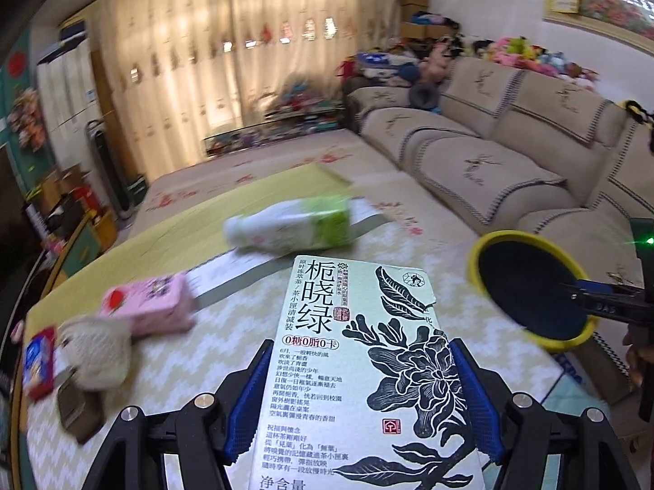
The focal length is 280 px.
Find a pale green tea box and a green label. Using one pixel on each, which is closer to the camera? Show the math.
Pale green tea box: pixel (356, 371), depth ≈ 9.0 cm
Green label: pixel (330, 223), depth ≈ 29.3 cm
Compare the depths: 9.0 < 29.3
Closer: pale green tea box
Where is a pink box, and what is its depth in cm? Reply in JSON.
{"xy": [151, 301], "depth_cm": 22.1}
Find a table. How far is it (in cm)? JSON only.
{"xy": [173, 370], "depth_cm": 21.2}
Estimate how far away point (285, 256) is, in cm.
31.6
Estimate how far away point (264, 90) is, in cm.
214.8
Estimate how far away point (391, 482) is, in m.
0.065
